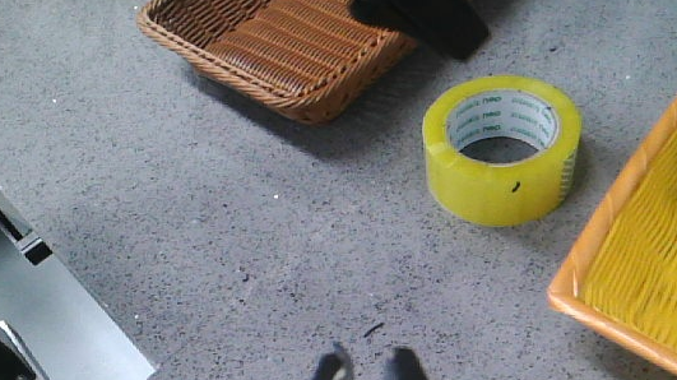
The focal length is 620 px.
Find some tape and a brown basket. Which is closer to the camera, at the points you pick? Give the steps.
Tape: at (527, 110), depth: about 48.3 cm
Brown basket: at (253, 23), depth: about 66.2 cm
Comparison: 48.3 < 66.2
Closer: tape
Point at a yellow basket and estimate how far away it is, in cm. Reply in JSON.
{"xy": [661, 276], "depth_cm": 39.4}
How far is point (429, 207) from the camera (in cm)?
48.1
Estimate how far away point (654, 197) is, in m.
0.39
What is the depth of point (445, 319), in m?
0.42
